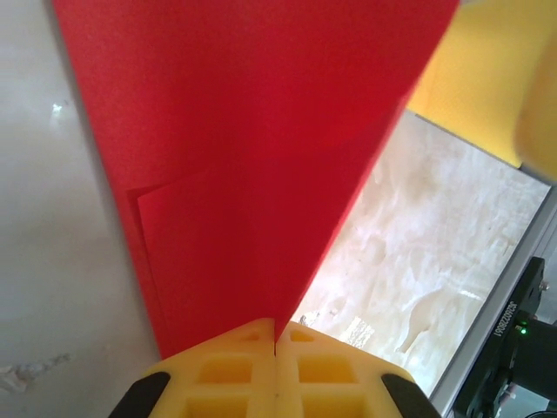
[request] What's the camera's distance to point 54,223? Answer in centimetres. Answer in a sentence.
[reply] From where the picture was taken, point 54,223 is about 6.4 centimetres away.
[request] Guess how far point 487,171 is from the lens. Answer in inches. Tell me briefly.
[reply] Point 487,171 appears at a camera distance of 8.6 inches.
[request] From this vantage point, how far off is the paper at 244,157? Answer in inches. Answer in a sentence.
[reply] In this image, the depth of the paper at 244,157 is roughly 3.3 inches.
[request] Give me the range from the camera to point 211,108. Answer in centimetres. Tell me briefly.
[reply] The camera sees point 211,108 at a depth of 7.8 centimetres.
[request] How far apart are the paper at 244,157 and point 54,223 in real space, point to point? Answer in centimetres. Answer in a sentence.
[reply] In the real scene, the paper at 244,157 and point 54,223 are separated by 4.2 centimetres, point to point.
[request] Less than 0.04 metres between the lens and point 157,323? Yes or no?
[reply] no
